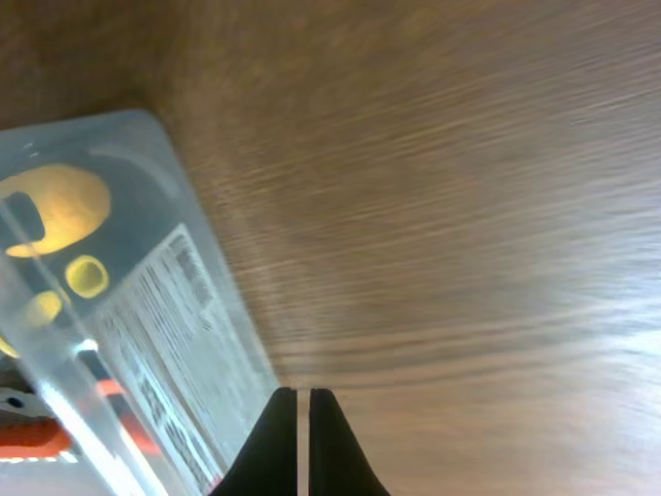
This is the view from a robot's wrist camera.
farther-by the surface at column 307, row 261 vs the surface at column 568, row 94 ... 40 mm.
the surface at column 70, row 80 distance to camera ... 163 mm.
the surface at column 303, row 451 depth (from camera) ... 227 mm.
